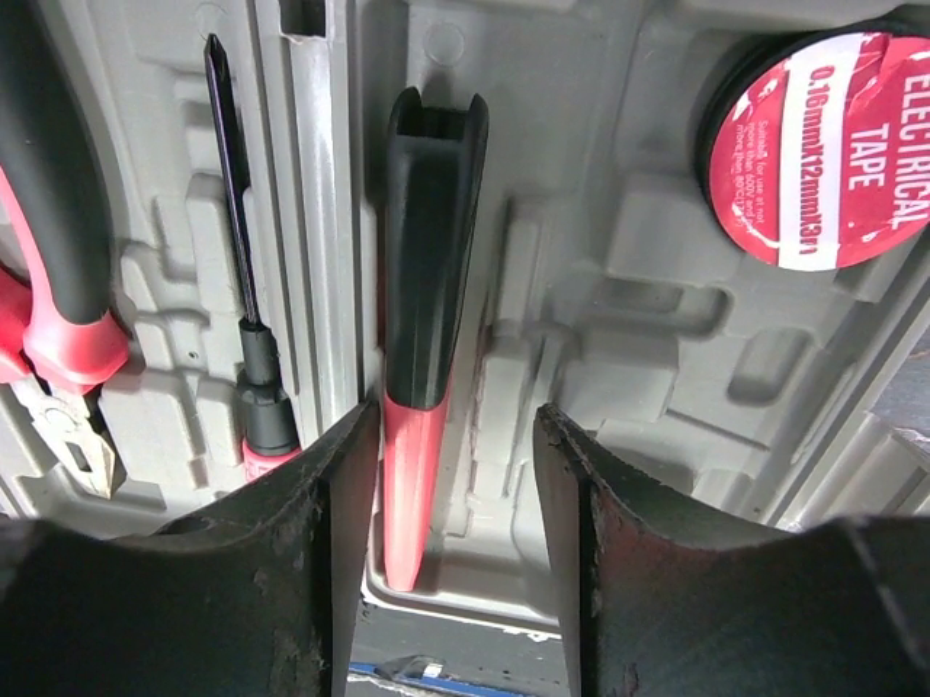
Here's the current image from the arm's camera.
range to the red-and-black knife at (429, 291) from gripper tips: 42 mm
